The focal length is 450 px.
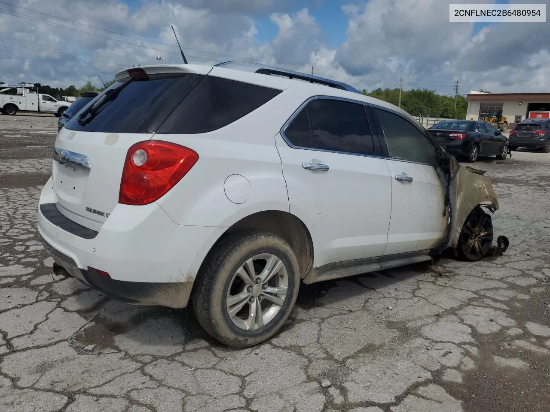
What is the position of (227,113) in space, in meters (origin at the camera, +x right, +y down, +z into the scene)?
(-0.29, -0.57, 2.75)

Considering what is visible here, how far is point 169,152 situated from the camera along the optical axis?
246 centimetres

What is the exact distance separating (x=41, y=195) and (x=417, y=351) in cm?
292

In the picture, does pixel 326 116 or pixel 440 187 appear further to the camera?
pixel 440 187

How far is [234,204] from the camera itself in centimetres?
260

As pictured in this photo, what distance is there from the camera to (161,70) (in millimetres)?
2912

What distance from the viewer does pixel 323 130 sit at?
3229mm

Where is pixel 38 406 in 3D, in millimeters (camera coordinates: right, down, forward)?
(-1212, 1029, 2295)

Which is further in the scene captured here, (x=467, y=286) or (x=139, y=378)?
(x=467, y=286)

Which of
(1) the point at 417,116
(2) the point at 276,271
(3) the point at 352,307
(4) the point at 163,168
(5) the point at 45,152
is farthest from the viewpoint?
(1) the point at 417,116

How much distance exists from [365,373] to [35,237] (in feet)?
13.1

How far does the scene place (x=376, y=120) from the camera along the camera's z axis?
3.70 m

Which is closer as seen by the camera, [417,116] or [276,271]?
[276,271]

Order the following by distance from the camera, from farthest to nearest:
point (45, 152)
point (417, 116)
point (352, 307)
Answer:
1. point (417, 116)
2. point (45, 152)
3. point (352, 307)

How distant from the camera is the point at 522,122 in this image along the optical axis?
20969mm

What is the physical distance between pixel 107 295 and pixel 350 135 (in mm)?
2054

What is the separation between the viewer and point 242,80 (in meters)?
2.91

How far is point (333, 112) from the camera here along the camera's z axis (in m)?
3.37

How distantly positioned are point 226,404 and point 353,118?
2.26m

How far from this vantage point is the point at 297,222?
9.87 ft

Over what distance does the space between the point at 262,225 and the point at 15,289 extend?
2.22 metres

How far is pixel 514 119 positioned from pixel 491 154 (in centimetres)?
3958

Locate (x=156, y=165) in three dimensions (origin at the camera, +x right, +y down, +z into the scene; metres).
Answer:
(-0.65, -0.22, 2.43)
